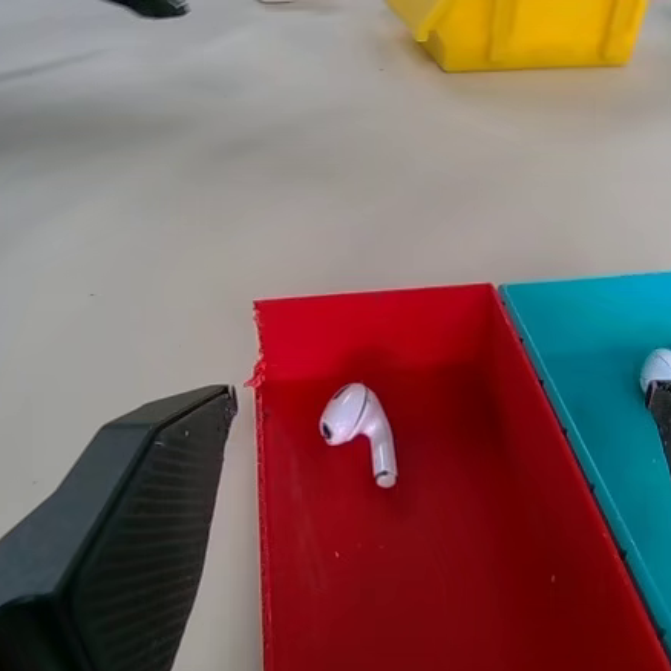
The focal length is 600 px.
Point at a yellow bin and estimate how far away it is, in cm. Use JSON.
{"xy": [471, 34], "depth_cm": 40.2}
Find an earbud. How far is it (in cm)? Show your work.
Pixel: (354, 412)
Edge pixels: (330, 400), (395, 454)
Size in pixels = sqrt((395 - 330)**2 + (454 - 400)**2) = 85 px
Physical size ~ 2.9 cm
Distance from the camera = focal length * physical size / size in pixels = 600 * 2.9 / 85 = 20.5 cm
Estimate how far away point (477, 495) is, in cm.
19.0
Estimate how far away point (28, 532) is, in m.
0.06
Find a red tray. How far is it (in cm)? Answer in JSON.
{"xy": [463, 596], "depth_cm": 16.6}
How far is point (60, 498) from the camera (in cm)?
6.4
